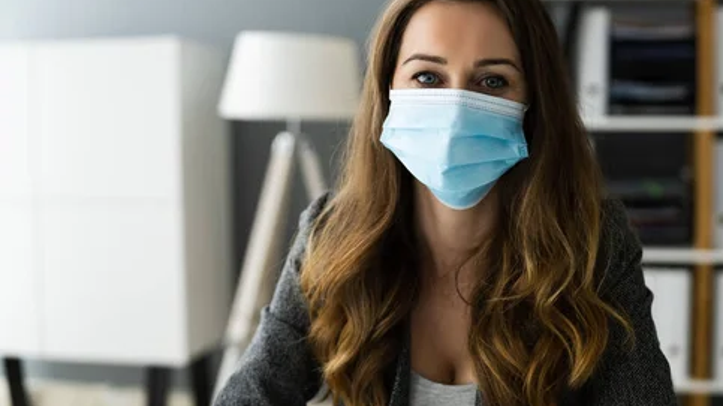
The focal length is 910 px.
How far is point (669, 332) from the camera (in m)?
2.529
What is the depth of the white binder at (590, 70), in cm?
250.0
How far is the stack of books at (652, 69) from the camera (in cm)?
249.4
